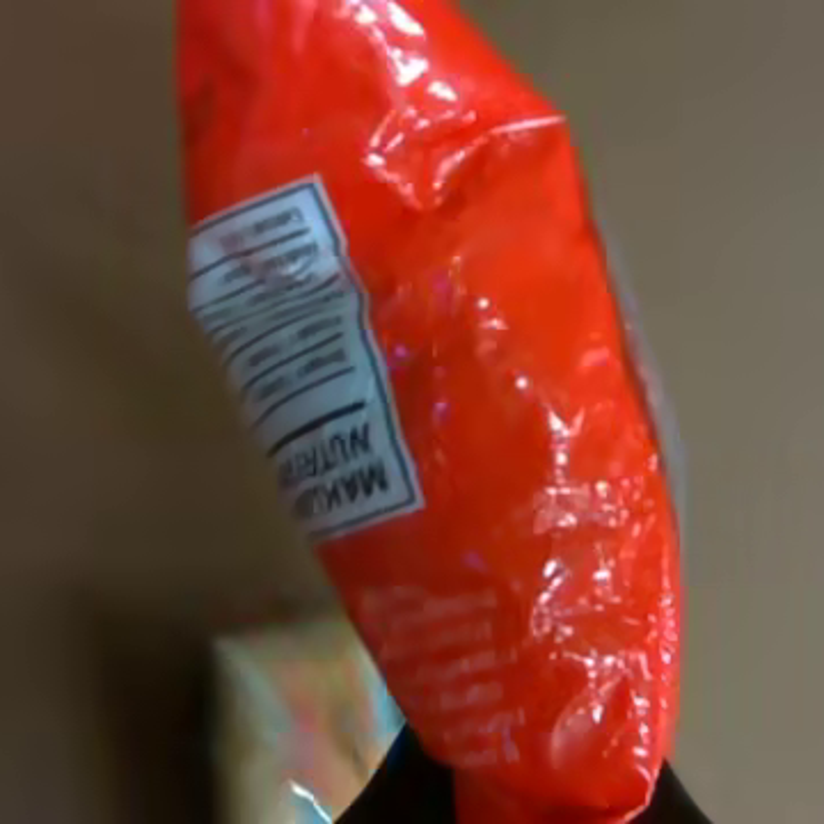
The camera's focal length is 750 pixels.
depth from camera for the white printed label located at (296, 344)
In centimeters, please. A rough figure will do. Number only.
6

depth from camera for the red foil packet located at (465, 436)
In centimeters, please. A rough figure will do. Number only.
6

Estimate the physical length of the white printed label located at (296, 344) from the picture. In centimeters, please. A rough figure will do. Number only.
3

